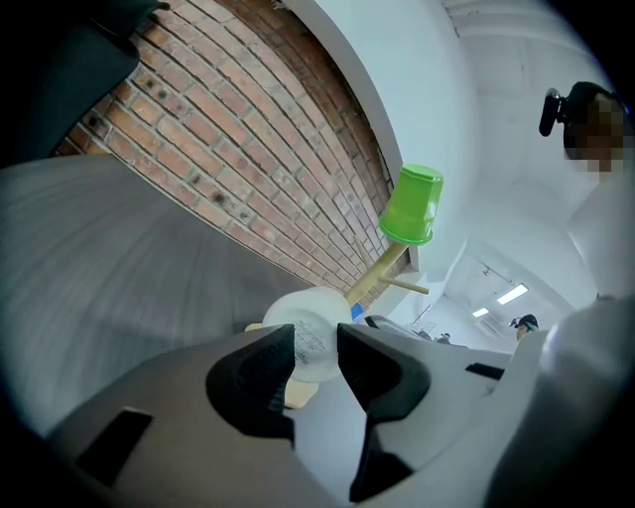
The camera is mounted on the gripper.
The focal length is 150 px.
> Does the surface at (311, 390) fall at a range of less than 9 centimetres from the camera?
No
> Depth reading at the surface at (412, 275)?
Approximately 137.6 centimetres.
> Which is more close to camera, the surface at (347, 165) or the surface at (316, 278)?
The surface at (347, 165) is nearer.
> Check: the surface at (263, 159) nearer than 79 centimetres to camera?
Yes
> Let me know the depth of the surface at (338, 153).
Roughly 52.8 centimetres from the viewpoint.
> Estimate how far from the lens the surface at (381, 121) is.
Around 42.5 centimetres.
